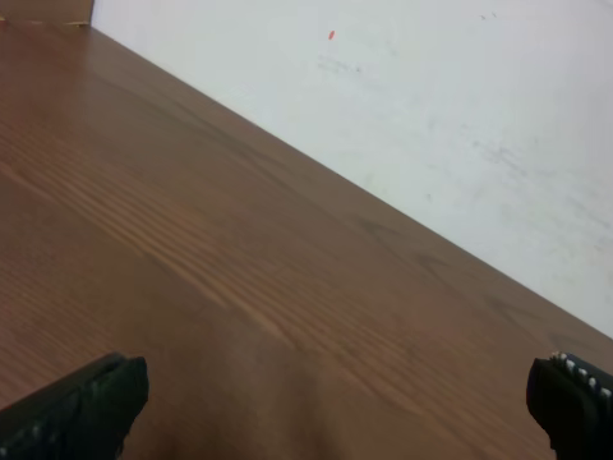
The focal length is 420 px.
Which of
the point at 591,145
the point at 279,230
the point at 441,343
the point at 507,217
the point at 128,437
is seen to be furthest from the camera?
the point at 507,217

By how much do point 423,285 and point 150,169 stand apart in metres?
0.323

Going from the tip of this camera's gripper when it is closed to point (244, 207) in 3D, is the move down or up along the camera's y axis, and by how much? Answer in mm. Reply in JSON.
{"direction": "up", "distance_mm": 58}

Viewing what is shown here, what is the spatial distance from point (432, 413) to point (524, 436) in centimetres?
9.9

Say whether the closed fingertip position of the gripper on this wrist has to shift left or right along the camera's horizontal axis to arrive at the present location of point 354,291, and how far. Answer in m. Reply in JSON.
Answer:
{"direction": "right", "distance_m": 0.041}

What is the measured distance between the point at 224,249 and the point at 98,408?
0.980 ft

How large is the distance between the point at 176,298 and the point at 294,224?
17.9 centimetres

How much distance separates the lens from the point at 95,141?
432mm

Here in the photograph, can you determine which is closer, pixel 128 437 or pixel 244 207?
pixel 128 437

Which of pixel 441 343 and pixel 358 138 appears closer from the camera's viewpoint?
pixel 441 343

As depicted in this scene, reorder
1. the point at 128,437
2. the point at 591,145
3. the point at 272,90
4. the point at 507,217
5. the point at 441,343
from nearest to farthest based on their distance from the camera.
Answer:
the point at 128,437 < the point at 441,343 < the point at 591,145 < the point at 507,217 < the point at 272,90

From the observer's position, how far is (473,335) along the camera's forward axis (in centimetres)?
43.8

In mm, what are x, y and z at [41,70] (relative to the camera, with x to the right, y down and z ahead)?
(-301, -182, 497)

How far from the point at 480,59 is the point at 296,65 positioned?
0.803 ft

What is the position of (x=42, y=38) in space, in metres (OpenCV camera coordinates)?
(-0.338, -0.246, 0.560)

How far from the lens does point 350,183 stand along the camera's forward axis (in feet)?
2.027

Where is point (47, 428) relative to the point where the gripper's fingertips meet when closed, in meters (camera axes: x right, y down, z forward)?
(-0.050, -0.001, -0.023)

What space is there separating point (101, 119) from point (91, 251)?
0.694 ft

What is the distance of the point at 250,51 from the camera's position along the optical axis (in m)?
0.595

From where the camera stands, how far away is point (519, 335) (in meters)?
0.478

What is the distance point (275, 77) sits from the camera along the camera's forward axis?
0.597 meters

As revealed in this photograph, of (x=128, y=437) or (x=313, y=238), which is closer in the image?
(x=128, y=437)

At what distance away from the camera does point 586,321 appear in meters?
0.581

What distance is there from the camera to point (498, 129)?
1.718 feet

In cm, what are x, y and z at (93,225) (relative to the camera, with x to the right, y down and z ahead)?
(-16.7, -0.4, 34.2)

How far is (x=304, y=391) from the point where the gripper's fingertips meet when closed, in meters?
0.218

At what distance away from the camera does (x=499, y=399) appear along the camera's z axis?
0.375 m
